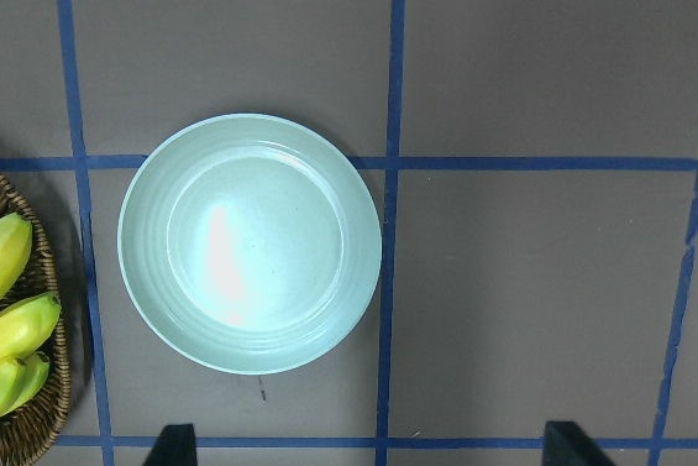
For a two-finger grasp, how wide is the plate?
0.198 m.
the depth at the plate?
0.450 m.
